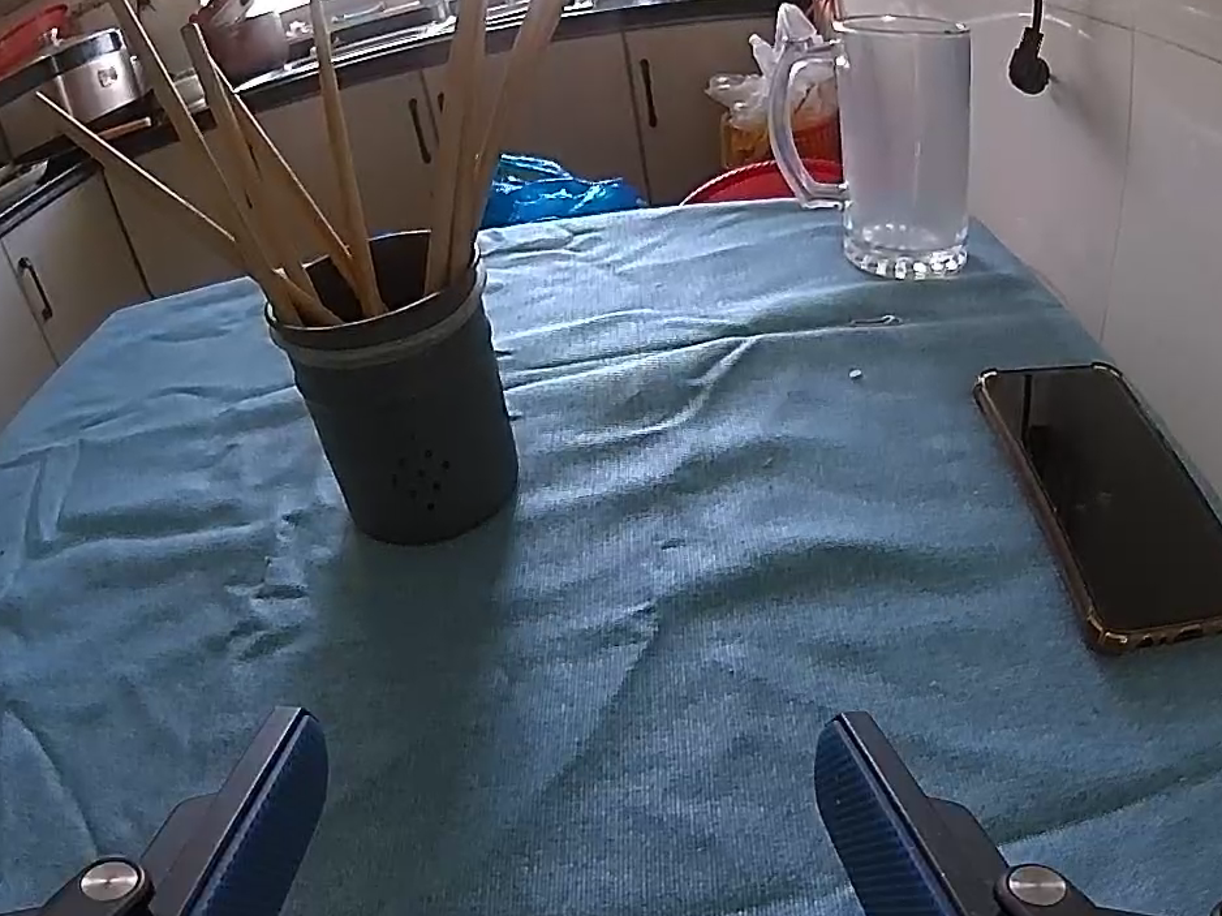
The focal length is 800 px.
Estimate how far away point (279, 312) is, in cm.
27.0
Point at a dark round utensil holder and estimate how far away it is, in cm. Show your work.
Position in the image: (405, 391)
Endpoints: (317, 428), (493, 352)
Apparent span = √((493 - 317)² + (428 - 352)²) = 192 px
Actual span ≈ 7.1 cm
Depth = focal length × actual span / apparent span = 800 × 7.1 / 192 = 29.6 cm
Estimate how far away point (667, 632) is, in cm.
26.2
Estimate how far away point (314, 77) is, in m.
1.27
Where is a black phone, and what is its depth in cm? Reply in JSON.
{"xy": [1152, 568], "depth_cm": 23.0}
